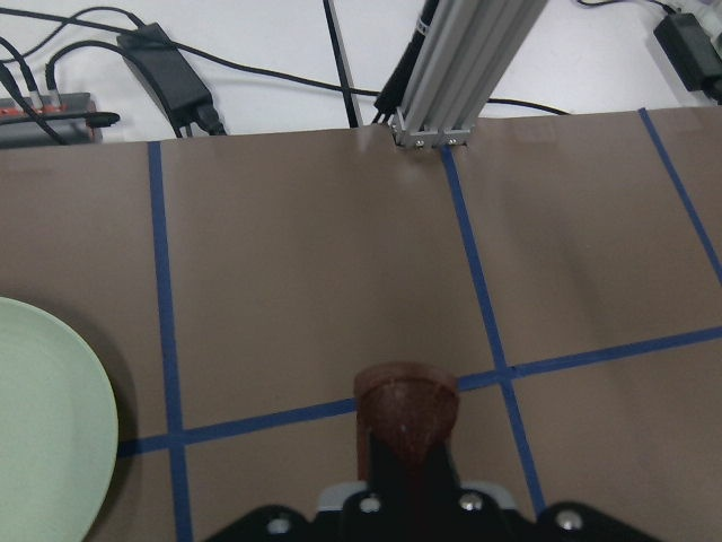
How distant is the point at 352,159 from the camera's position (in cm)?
45.6

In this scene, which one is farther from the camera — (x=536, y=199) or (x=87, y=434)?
(x=536, y=199)

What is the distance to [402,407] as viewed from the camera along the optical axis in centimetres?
14.7

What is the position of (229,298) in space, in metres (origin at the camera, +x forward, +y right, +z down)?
(0.391, -0.102, 0.021)

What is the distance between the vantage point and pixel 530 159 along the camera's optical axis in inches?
19.43

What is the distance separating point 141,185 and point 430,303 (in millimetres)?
247

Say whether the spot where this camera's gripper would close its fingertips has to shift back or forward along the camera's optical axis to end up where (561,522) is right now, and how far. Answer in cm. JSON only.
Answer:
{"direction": "back", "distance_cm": 5.7}

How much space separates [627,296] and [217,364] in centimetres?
34.9

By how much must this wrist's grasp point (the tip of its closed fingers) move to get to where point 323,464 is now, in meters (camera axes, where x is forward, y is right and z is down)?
(0.201, -0.041, 0.076)

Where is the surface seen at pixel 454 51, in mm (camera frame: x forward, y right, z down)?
(364, 61, -152)

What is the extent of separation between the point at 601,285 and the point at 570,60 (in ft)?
1.104

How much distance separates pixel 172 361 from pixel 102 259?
94mm

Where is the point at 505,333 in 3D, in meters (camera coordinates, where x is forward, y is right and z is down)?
(0.423, 0.113, 0.052)

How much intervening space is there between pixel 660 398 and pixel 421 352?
0.204 meters

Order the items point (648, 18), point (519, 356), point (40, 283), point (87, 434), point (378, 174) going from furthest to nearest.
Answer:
point (648, 18)
point (378, 174)
point (519, 356)
point (40, 283)
point (87, 434)

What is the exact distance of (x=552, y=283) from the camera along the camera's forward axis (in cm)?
44.8

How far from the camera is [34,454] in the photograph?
326mm

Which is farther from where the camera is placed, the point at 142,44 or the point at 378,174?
the point at 142,44

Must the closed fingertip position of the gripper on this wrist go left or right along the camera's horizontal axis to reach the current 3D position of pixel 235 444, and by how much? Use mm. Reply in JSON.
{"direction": "left", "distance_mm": 101}

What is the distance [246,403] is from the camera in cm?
36.6

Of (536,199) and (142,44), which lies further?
(142,44)

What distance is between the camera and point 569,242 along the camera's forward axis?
0.467 meters

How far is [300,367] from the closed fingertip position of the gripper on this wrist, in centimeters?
23.1

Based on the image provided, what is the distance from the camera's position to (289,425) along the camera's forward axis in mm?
366

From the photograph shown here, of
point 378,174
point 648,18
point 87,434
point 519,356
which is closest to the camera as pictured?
point 87,434

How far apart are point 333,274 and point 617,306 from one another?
248mm

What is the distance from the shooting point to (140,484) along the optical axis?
13.21 inches
